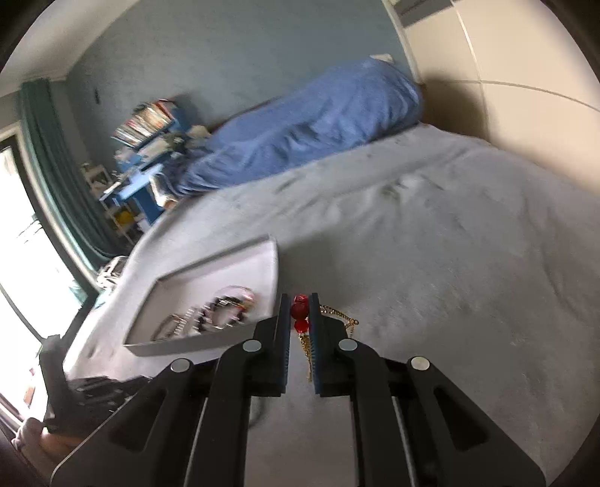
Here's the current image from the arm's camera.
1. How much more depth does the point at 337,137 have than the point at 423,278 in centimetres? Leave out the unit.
64.4
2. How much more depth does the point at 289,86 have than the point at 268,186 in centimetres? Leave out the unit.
68.5
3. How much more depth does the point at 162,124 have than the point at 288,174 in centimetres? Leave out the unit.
57.7
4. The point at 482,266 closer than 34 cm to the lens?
Yes.
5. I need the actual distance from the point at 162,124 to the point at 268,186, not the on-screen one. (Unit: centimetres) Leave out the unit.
136.7
